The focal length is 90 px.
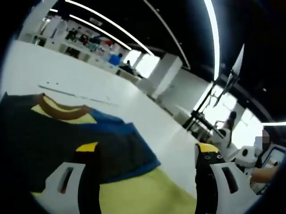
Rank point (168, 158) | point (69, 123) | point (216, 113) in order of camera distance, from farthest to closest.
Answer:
point (216, 113) > point (168, 158) > point (69, 123)

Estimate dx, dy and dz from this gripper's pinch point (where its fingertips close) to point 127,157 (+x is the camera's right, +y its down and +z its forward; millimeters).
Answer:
(-31, 40, 17)

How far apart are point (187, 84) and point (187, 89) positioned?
269 mm

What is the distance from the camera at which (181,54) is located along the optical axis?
3527 millimetres

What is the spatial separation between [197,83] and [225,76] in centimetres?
157.1

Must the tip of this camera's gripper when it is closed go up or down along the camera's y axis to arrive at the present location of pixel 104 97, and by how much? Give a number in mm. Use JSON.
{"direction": "up", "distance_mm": 77}

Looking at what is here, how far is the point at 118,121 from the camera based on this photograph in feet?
0.754

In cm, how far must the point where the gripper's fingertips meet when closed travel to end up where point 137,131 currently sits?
11.7

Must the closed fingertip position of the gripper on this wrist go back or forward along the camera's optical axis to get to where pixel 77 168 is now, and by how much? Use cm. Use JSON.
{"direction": "back", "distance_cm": 5.0}

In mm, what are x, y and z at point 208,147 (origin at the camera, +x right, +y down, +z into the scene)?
(79, 55, 93)

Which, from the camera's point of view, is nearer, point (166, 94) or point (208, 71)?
point (208, 71)

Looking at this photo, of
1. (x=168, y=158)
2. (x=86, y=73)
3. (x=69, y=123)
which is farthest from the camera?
(x=86, y=73)

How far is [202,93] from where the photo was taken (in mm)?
3936

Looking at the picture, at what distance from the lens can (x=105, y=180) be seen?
0.275ft

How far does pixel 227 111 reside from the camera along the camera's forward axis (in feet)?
10.286

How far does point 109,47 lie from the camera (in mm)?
4692

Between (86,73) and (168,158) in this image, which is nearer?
(168,158)

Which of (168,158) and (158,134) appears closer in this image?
(168,158)

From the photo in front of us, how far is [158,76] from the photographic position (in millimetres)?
3989

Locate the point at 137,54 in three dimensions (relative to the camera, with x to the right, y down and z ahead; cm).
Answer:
(-59.6, -317.7, 546.5)

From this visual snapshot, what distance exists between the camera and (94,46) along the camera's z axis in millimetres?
3803

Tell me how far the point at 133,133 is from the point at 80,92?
0.201m

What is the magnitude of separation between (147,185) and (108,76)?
2.324 feet

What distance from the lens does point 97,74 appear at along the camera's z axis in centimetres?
51.5

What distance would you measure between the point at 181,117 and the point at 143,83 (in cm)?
129.0

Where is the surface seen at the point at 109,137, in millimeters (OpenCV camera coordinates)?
(-71, 62, 161)

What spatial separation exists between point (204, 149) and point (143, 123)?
0.247 metres
